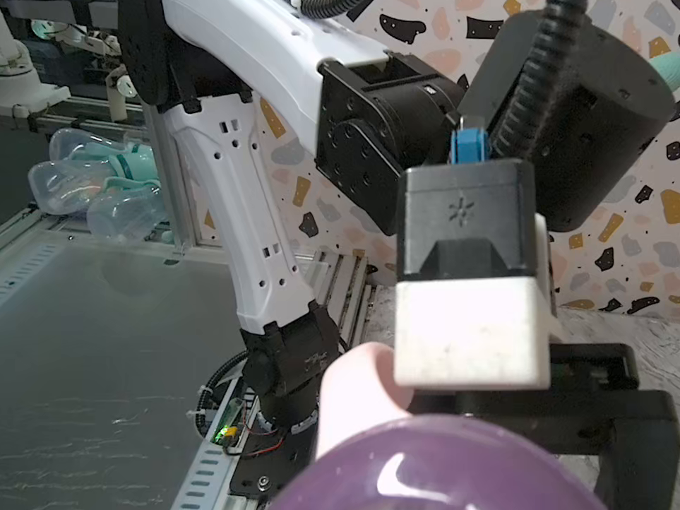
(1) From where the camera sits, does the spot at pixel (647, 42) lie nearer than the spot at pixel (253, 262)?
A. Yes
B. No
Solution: B
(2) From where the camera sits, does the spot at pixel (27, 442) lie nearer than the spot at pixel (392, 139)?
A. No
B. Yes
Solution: A
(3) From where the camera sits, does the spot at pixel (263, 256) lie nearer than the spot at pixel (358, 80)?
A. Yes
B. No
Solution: B
